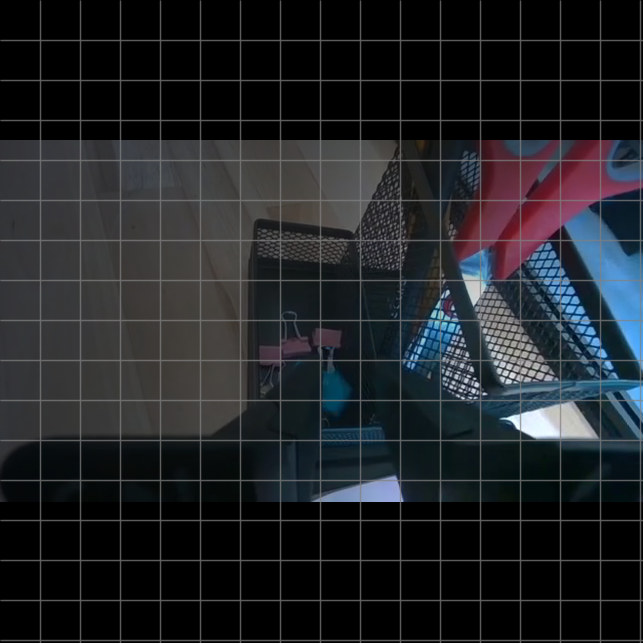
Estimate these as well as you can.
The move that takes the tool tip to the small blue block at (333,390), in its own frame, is 0.4cm to the left, 3.9cm down and 5.2cm forward.
